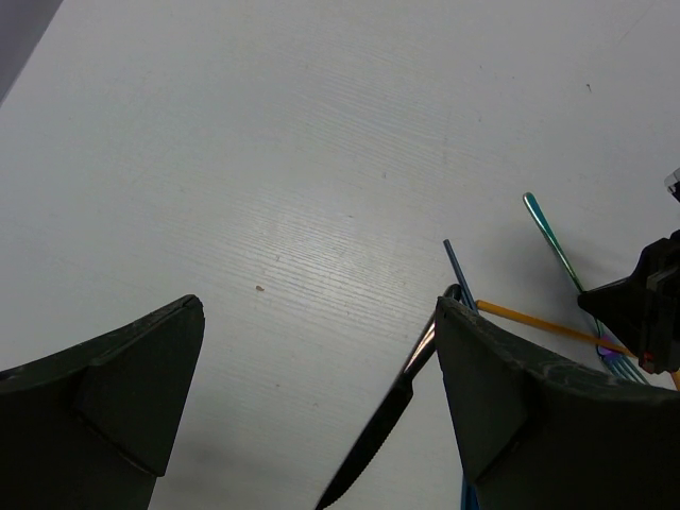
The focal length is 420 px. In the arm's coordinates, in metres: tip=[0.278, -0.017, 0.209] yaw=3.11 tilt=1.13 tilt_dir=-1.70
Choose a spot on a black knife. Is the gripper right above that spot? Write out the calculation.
Black knife: at (395, 403)
Spot straight below the gripper: (277, 335)
Offset right in the image ≈ 0.100 m
Offset up in the image ≈ -0.054 m
Image right, in the arm's axes = (cos(yaw), sin(yaw)) = (cos(3.11), sin(3.11)) = (-1.000, 0.032)
Image up, in the arm's axes = (-sin(yaw), cos(yaw)) = (-0.032, -1.000)
Move = offset right × image right + offset up × image up = 0.100 × (-1.000, 0.032) + (-0.054) × (-0.032, -1.000) = (-0.098, 0.057) m
Goal = tip + move = (0.278, -0.017) + (-0.098, 0.057) = (0.180, 0.040) m
Distance to move = √((-0.098)² + 0.057²) = 0.113 m
Lined up (within 0.02 m)? 0.113 ≥ 0.02, so no
